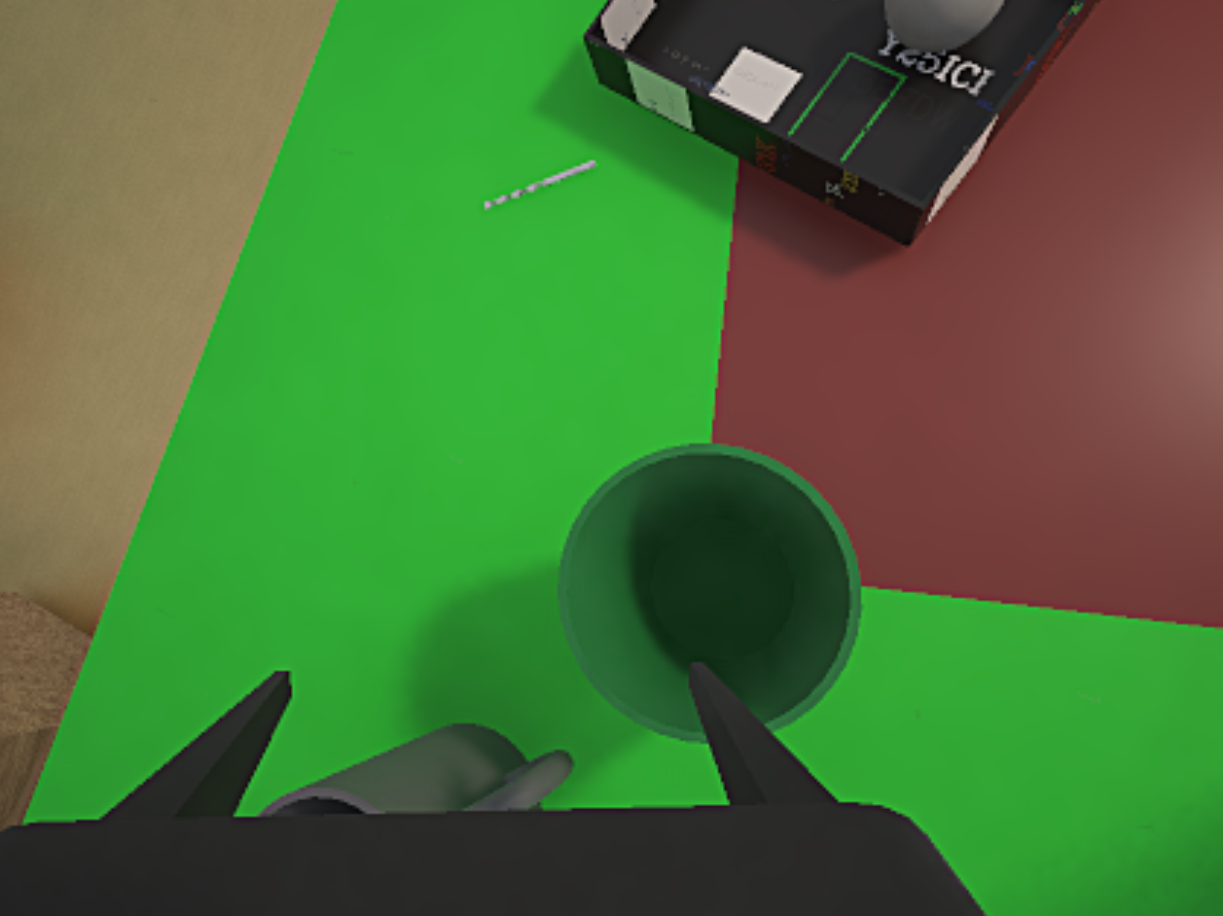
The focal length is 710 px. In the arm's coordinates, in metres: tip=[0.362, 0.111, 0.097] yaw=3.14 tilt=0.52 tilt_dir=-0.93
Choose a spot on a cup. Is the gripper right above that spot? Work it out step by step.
Cup: at (707, 587)
Going straight down, the gripper lands at: (621, 634)
Gap right in the image: about 0.038 m
Gap up in the image: about 0.019 m
Image right, in the arm's axes = (cos(yaw), sin(yaw)) = (cos(3.14), sin(3.14)) = (-1.000, 0.002)
Image up, in the arm's axes = (-sin(yaw), cos(yaw)) = (-0.002, -1.000)
Move = gap right * image right + gap up * image up = 0.038 * (-1.000, 0.002) + 0.019 * (-0.002, -1.000) = (-0.038, -0.019) m
Goal = tip + move = (0.362, 0.111) + (-0.038, -0.019) = (0.324, 0.092) m
Distance to move = sqrt((-0.038)^2 + (-0.019)^2) = 0.042 m
Lined up (within 0.02 m)? 0.042 >= 0.02, so no
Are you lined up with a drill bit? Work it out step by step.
Drill bit: at (544, 182)
Going straight down, the gripper lands at: (621, 634)
Gap right in the image: about -0.028 m
Gap up in the image: about 0.214 m
Image right, in the arm's axes = (cos(yaw), sin(yaw)) = (cos(3.14), sin(3.14)) = (-1.000, 0.002)
Image up, in the arm's axes = (-sin(yaw), cos(yaw)) = (-0.002, -1.000)
Move = gap right * image right + gap up * image up = -0.028 * (-1.000, 0.002) + 0.214 * (-0.002, -1.000) = (0.028, -0.214) m
Goal = tip + move = (0.362, 0.111) + (0.028, -0.214) = (0.390, -0.103) m
Distance to move = sqrt(0.028^2 + (-0.214)^2) = 0.216 m
Lined up (within 0.02 m)? 0.216 >= 0.02, so no
